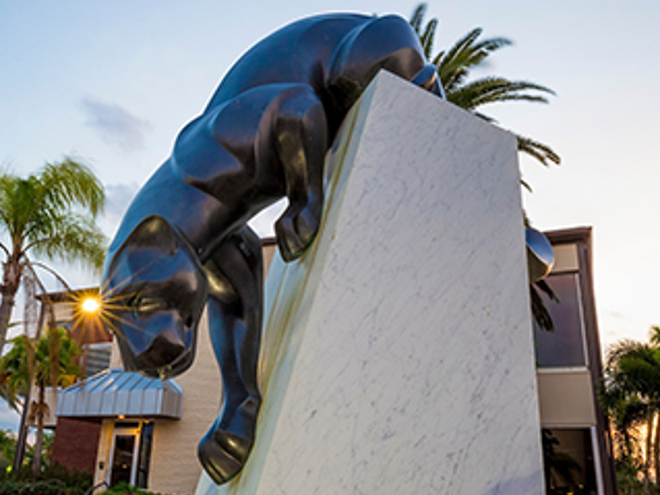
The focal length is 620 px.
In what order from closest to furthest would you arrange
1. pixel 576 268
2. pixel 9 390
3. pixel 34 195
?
pixel 34 195 → pixel 576 268 → pixel 9 390

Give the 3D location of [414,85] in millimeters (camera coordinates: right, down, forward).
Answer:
(280, -547, 2161)

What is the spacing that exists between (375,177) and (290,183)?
26cm

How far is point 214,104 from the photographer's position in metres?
2.19

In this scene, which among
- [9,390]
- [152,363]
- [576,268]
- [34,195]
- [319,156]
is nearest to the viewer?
[152,363]

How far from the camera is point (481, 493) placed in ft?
5.42

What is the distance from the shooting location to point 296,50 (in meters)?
2.24

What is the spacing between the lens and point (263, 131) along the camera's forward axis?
1896 mm

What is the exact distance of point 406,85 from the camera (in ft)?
6.77

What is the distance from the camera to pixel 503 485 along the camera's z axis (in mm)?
1683

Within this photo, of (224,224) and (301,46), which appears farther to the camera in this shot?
(301,46)

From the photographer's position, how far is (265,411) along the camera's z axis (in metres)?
1.80

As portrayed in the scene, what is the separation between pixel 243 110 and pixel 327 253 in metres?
0.53

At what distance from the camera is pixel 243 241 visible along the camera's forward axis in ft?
7.22

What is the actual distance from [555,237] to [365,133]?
19349 mm

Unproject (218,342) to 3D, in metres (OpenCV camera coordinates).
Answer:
(-0.39, 0.33, 2.12)

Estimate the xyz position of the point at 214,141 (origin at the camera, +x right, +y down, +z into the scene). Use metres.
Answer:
(-0.35, -0.32, 1.87)

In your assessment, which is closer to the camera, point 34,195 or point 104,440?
point 34,195

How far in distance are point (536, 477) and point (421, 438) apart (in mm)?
362

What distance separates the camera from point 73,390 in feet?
68.7

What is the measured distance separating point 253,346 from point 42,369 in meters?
25.3

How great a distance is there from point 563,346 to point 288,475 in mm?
19342

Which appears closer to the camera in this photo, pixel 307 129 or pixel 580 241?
pixel 307 129
